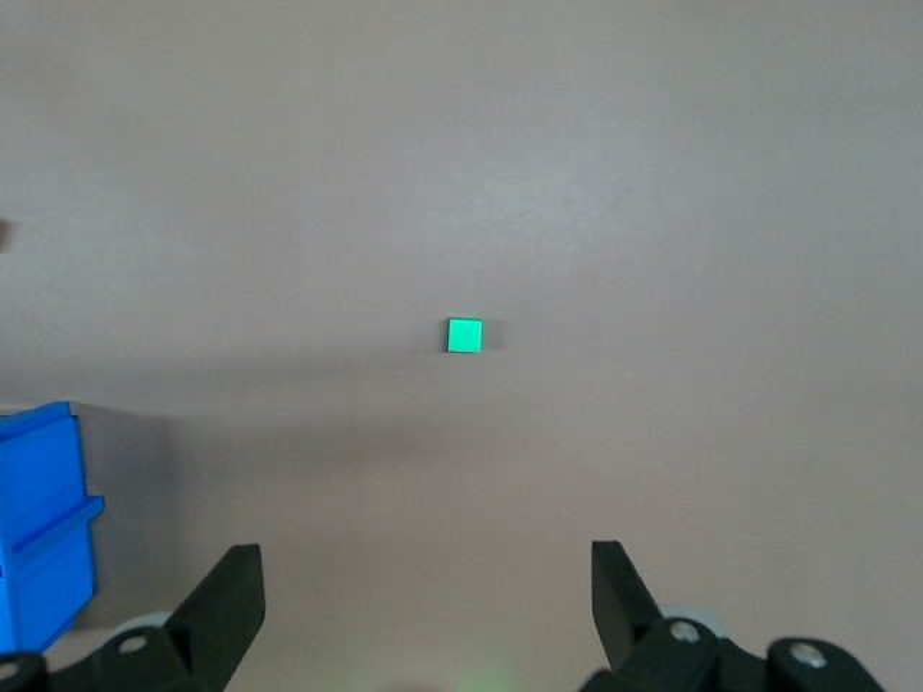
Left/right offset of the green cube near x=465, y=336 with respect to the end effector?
1.5 cm to the right

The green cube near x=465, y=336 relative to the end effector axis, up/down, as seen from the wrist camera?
2.1 cm up

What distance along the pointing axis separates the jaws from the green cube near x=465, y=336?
44.9 cm

